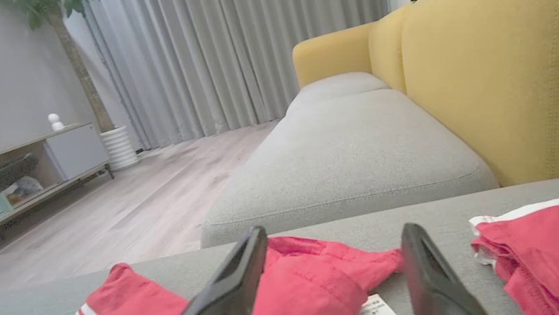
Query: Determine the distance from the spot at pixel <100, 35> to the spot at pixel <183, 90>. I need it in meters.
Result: ~0.93 m
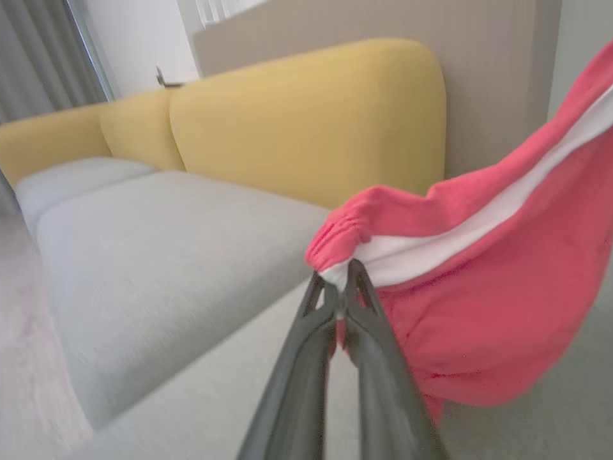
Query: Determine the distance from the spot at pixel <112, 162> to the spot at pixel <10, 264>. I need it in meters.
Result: ~0.74 m
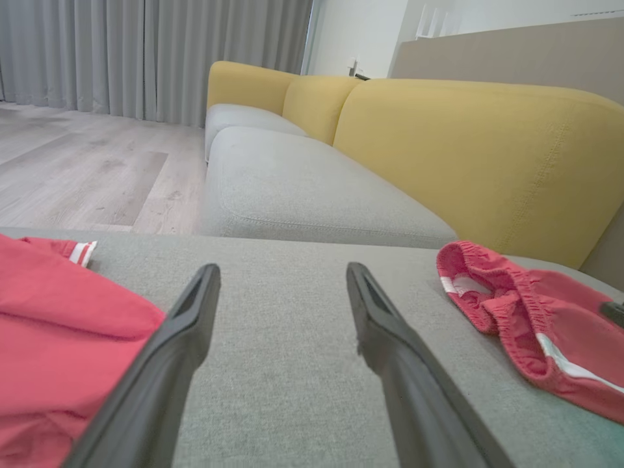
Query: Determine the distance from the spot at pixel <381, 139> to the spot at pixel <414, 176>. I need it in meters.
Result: ~0.29 m
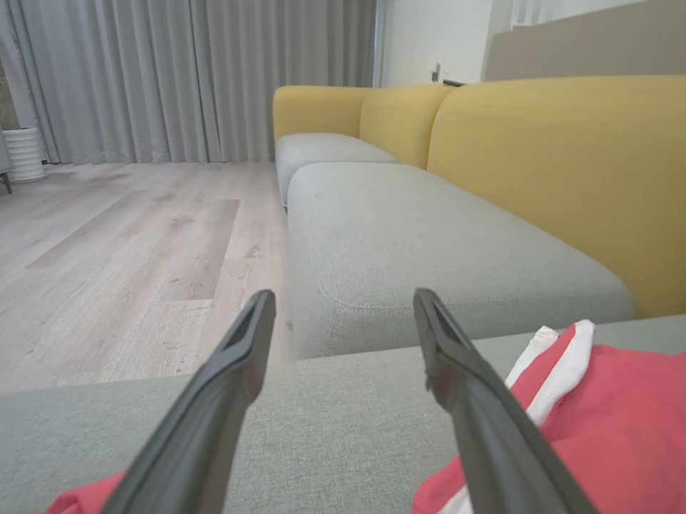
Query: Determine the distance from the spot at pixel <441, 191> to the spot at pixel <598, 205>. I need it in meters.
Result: ~0.42 m
